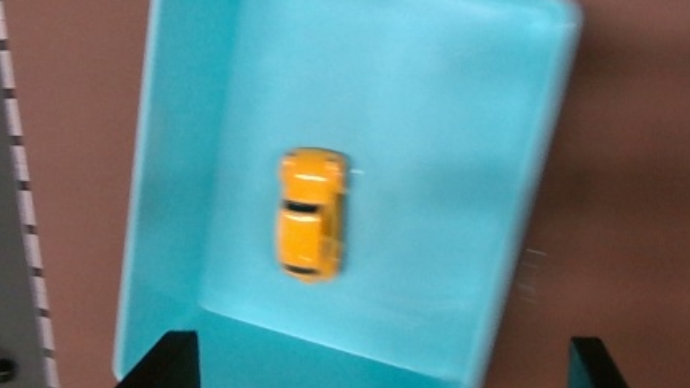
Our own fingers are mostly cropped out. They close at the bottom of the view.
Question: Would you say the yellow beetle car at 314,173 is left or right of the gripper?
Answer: Left.

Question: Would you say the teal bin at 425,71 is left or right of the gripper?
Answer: Right.

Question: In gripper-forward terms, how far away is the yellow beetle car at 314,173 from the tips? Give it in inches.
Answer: 11.6 inches.

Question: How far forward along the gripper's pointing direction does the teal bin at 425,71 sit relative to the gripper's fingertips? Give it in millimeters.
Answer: 296 millimeters.

